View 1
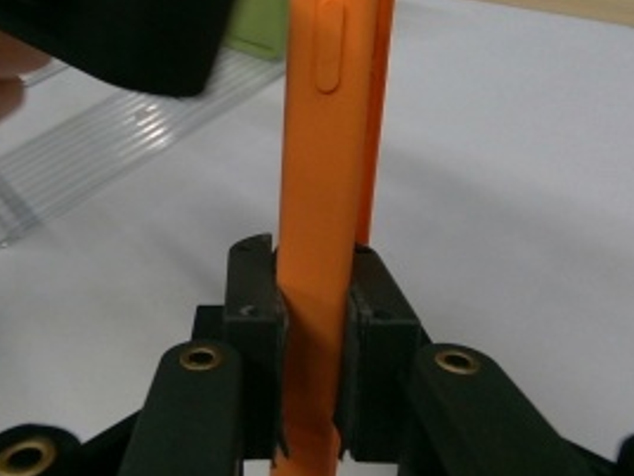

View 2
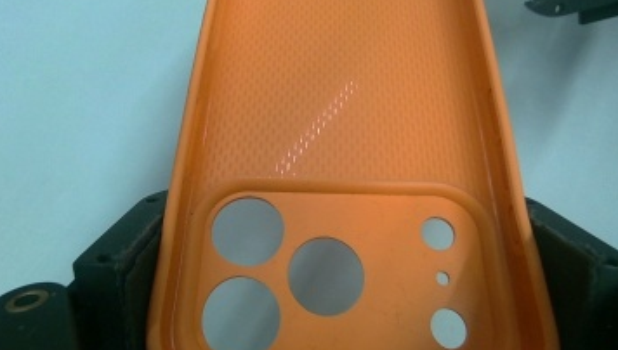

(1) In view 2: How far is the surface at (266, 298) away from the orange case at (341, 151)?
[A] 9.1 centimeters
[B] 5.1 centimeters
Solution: A
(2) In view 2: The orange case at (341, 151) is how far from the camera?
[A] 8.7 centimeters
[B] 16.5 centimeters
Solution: A
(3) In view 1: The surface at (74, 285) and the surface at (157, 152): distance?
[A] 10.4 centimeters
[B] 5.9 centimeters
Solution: A
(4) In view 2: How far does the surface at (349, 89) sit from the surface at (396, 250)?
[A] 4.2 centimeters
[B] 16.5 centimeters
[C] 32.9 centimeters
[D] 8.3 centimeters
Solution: A
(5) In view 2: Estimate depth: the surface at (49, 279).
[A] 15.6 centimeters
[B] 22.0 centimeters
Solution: A
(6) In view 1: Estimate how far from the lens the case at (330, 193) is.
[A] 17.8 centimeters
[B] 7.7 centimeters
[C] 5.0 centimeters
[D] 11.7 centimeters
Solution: B
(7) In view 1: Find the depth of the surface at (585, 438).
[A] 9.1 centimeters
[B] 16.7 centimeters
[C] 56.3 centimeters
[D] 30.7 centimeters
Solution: B
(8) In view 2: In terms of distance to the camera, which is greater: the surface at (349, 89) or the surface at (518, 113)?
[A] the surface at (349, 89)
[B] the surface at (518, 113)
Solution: B
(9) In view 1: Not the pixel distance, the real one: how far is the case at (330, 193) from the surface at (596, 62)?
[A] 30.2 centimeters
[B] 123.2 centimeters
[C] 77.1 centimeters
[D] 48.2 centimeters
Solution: A
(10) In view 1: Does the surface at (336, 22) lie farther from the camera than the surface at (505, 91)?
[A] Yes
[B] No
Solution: B
